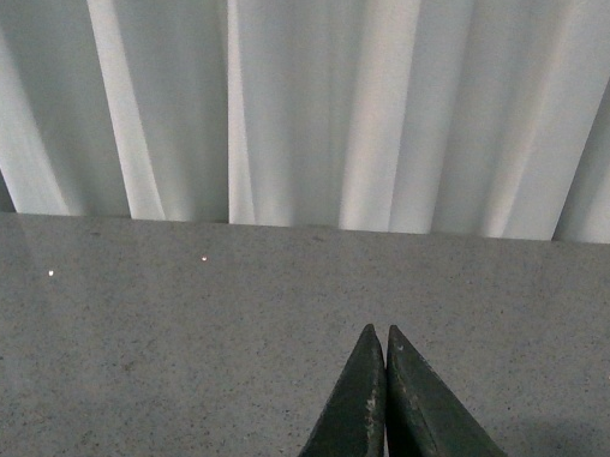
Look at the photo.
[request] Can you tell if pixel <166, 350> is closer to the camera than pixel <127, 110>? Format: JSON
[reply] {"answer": true}
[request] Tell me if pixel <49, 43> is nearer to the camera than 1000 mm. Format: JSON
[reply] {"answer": true}
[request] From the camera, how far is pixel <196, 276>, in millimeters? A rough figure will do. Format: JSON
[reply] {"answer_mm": 555}
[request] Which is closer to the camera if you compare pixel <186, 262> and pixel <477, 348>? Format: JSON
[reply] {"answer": "pixel <477, 348>"}
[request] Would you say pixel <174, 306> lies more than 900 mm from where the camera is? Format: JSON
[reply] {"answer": false}
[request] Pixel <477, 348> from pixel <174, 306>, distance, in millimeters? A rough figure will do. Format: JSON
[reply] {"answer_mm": 310}
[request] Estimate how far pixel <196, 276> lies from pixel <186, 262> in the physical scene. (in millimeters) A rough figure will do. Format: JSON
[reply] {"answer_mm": 33}
